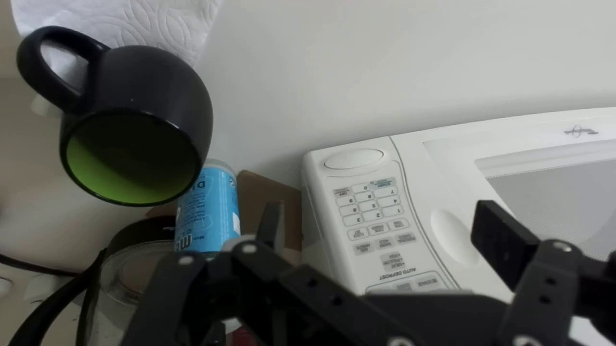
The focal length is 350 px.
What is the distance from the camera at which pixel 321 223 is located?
327 mm

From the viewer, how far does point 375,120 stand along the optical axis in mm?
403

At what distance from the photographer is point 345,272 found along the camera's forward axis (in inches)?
11.06

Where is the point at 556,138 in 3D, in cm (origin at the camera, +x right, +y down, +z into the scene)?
(27.6, -3.9, 39.5)

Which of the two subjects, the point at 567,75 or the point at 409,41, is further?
the point at 567,75

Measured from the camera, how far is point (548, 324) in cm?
7.4

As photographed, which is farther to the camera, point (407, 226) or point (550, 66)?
point (550, 66)

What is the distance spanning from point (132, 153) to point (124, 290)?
188 mm

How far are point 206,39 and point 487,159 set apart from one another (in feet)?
0.994

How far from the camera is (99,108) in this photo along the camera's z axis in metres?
0.213

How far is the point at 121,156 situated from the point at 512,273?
250mm

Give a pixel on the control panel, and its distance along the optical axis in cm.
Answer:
[380,212], 31.9 cm

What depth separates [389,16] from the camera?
0.323 meters

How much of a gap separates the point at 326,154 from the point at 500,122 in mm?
211

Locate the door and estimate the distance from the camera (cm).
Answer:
(462,182), 34.7 cm

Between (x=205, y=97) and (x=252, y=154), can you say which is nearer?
(x=205, y=97)

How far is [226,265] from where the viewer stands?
113 mm

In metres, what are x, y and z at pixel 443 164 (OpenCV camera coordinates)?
(0.138, -0.010, 0.364)

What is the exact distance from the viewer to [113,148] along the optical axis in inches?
9.82
